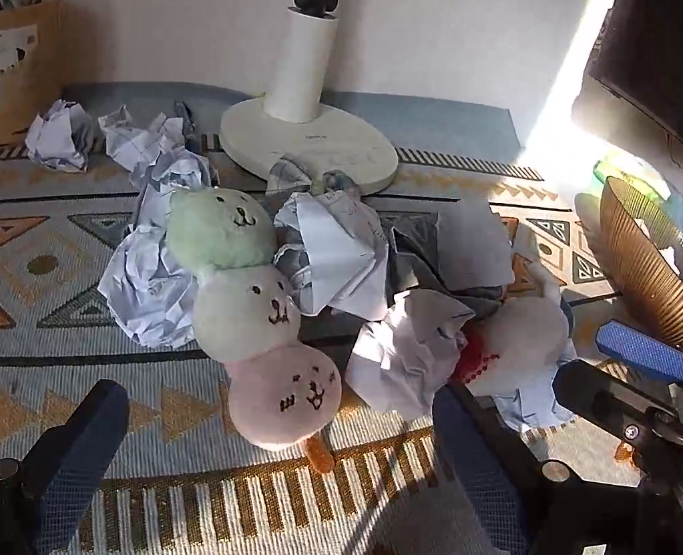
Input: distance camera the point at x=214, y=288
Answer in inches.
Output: About 5.8 inches from the camera.
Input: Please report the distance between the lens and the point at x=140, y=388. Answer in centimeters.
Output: Looks like 15.9 centimeters.
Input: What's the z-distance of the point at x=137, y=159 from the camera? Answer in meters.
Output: 0.250 meters from the camera.
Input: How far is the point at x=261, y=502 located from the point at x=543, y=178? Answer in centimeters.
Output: Close to 51.0 centimeters.
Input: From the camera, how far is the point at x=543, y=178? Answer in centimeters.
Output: I'd say 49.0 centimeters.
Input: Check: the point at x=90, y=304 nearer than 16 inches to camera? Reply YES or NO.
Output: YES
